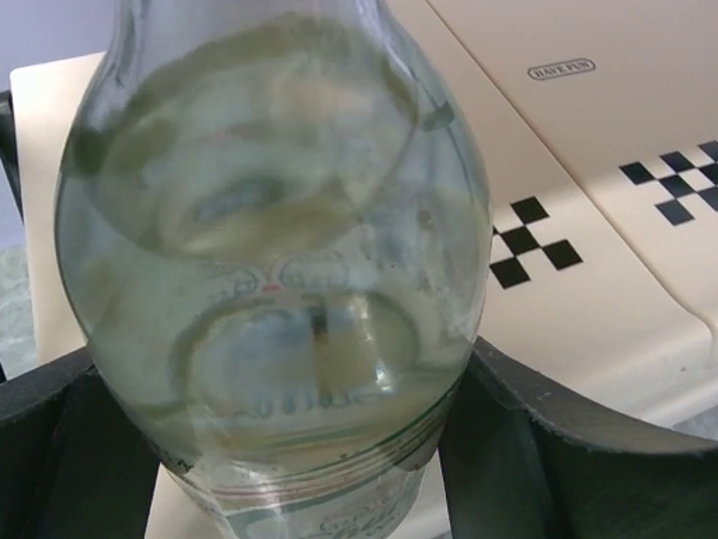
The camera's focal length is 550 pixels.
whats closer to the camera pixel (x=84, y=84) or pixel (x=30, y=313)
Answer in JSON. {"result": "pixel (x=84, y=84)"}
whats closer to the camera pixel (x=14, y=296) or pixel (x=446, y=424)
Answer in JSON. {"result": "pixel (x=446, y=424)"}
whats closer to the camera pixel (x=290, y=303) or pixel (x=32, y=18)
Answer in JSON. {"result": "pixel (x=290, y=303)"}
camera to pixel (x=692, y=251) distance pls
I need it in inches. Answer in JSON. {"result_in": 9.1}
